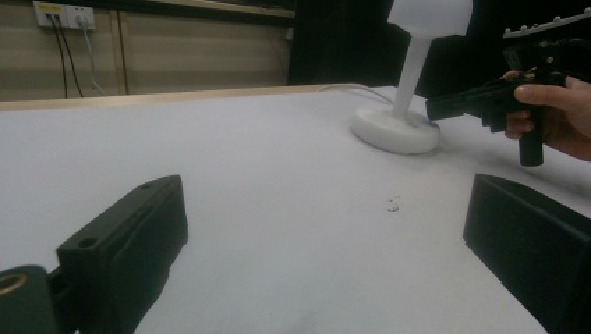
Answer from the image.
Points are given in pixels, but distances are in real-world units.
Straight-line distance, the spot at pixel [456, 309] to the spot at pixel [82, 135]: 34.7 centimetres.
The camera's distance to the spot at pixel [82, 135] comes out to 29.6 centimetres.
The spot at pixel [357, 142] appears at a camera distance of 38.4 centimetres.
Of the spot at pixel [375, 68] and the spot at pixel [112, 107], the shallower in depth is the spot at pixel [112, 107].
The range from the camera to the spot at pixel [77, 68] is 119.8 centimetres.
